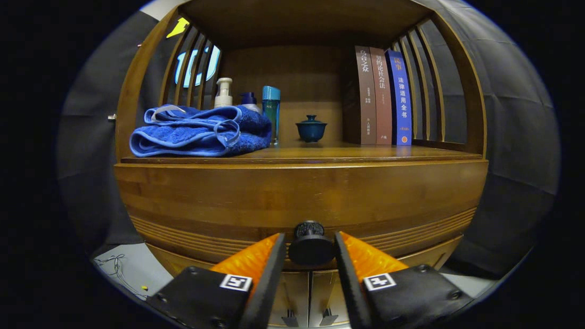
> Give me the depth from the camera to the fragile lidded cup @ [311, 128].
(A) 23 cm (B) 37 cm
B
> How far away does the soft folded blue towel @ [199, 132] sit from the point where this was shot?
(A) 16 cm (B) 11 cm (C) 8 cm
A
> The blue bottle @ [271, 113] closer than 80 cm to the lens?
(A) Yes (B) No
A
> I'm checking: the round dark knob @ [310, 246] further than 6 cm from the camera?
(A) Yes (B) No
A
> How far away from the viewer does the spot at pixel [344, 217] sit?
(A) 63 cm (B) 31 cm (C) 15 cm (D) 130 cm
C
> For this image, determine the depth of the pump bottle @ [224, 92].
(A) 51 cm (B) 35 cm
B
